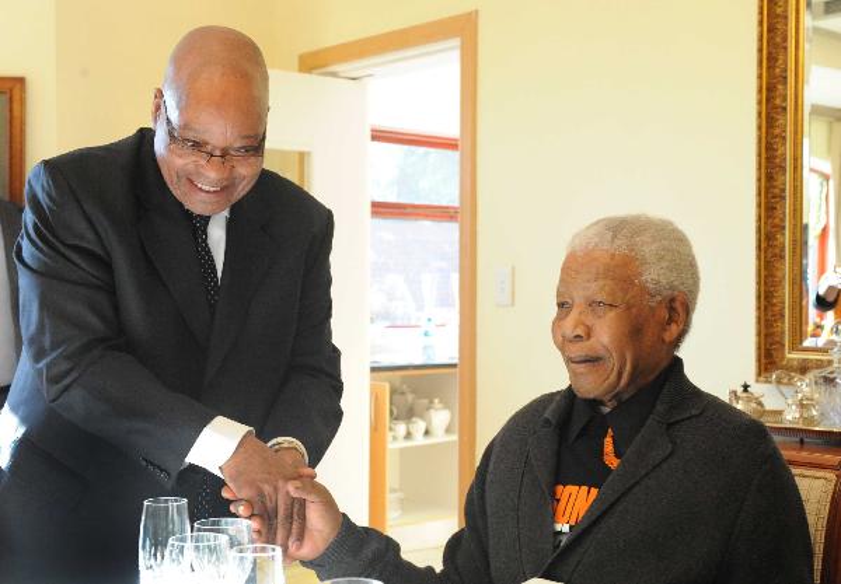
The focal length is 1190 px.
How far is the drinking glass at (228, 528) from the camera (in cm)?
142.8
